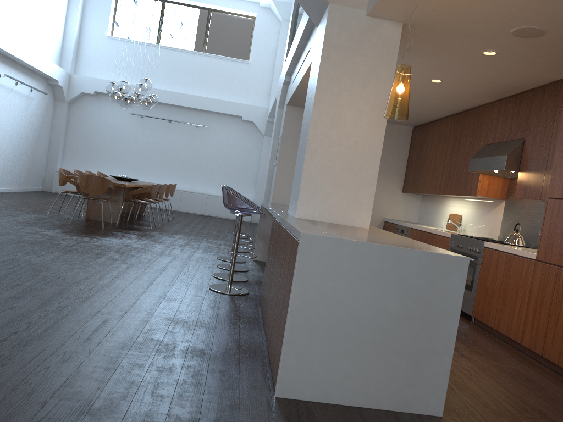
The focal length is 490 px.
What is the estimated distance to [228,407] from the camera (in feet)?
7.55

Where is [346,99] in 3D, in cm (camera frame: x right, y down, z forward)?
(51, -87, 383)

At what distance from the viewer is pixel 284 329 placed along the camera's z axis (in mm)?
2549

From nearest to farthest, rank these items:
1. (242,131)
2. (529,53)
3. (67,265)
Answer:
(529,53) < (67,265) < (242,131)

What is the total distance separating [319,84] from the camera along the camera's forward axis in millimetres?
3800

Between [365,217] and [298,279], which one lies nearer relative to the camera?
[298,279]

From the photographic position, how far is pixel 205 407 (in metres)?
2.27

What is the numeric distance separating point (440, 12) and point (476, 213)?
144 inches

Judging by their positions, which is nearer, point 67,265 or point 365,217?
point 365,217

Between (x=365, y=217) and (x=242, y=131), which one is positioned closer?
(x=365, y=217)

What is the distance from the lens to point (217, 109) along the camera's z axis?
1397cm

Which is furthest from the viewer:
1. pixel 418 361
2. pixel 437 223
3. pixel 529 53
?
pixel 437 223

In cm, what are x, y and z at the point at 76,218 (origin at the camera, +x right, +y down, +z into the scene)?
(-363, 13, 864)

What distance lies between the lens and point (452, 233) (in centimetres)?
607

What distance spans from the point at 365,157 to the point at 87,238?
14.4ft

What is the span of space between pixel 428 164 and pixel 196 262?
3.87 metres

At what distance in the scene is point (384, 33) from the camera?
3.82 meters

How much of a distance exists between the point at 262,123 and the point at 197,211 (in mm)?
3156

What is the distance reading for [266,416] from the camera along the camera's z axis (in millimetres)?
2280

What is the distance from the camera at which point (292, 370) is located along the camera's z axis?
2503mm

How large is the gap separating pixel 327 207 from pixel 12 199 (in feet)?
28.2

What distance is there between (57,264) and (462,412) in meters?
3.84

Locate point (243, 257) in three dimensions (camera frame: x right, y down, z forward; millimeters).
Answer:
(-551, 680, 7138)
